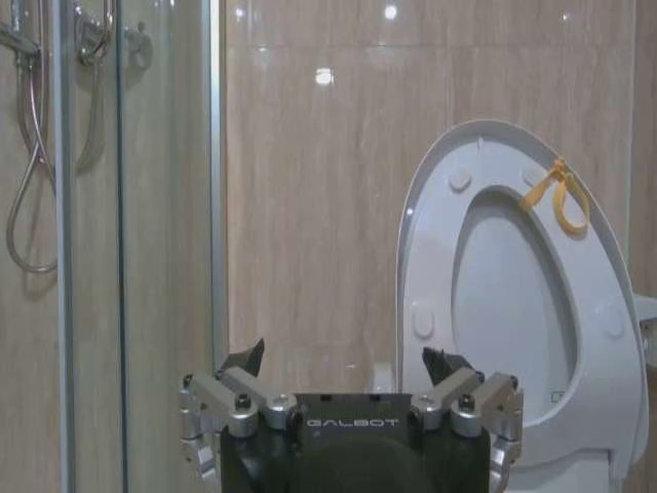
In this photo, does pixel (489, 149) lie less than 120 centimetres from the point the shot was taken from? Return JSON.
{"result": true}
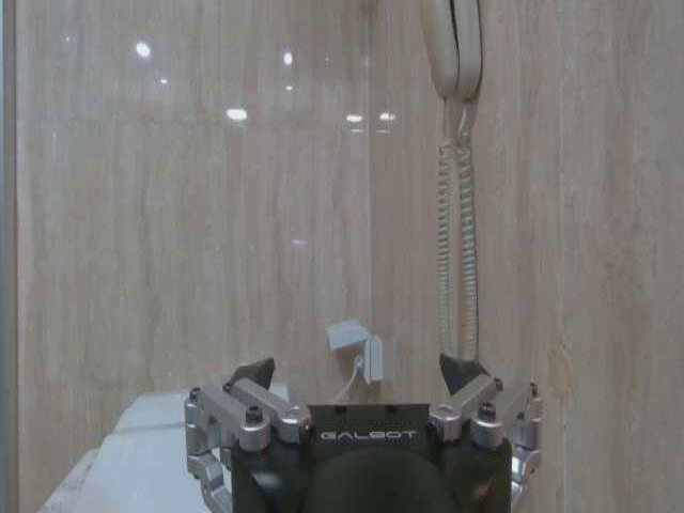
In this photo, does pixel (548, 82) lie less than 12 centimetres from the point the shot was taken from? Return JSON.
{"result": false}
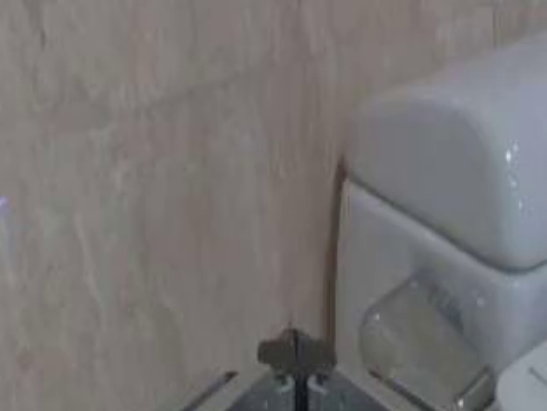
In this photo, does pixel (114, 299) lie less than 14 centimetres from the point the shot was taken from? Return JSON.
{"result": false}
